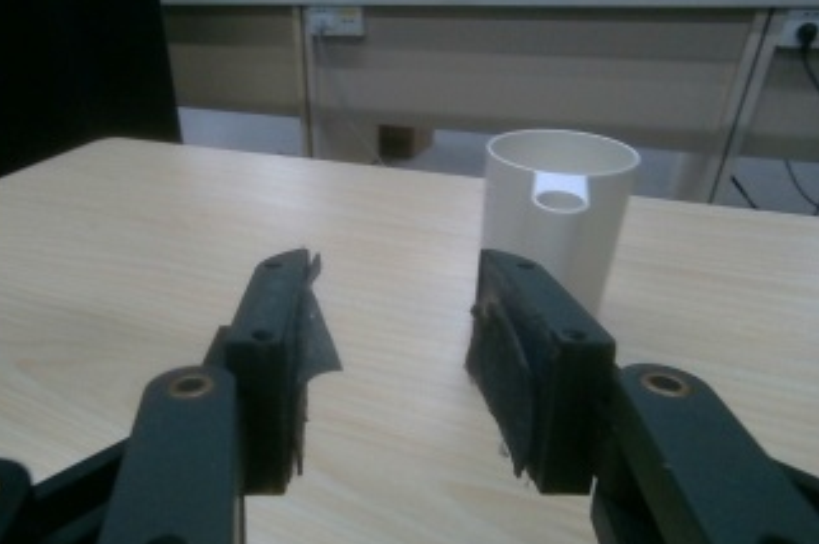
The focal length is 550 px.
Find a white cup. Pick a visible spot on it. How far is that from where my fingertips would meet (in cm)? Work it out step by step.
Where the fingertips would meet: at (386, 288), depth: about 11.2 cm
White cup: at (565, 194), depth: about 23.8 cm
Ahead = object depth - fingertip depth = 23.8 - 11.2 = 12.6 cm
Right of the fingertips: about 8.7 cm
Down from the fingertips: about -3.3 cm
Straight-line distance = sqrt(ahead^2 + right^2 + down^2) = sqrt(12.6^2 + 8.7^2 + (-3.3)^2) = 15.7 cm
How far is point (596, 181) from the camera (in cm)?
25.6
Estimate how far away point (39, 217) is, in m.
0.479
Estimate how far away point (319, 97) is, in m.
1.744
